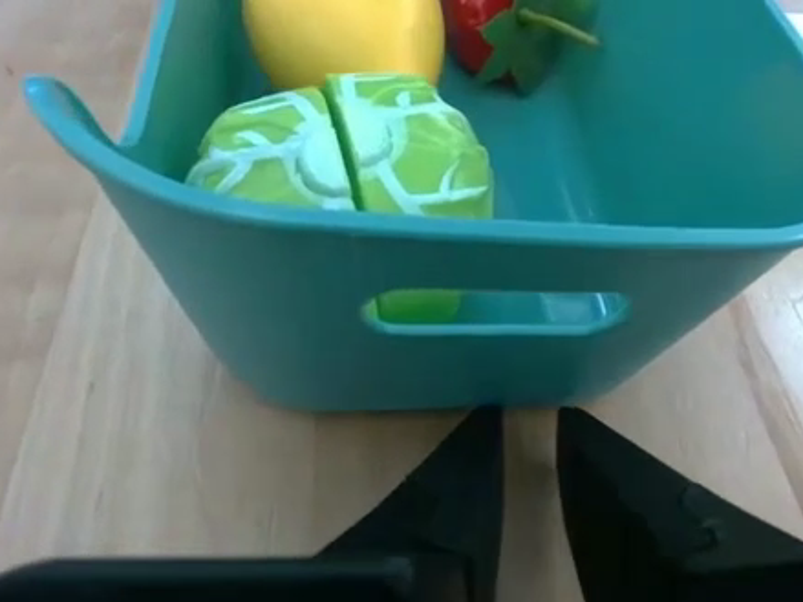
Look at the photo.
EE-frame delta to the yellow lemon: left by 1.5 inches, up by 2.7 inches, forward by 0.8 inches
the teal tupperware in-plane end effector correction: right by 1.2 inches, up by 1.9 inches
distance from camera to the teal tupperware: 4.6 inches
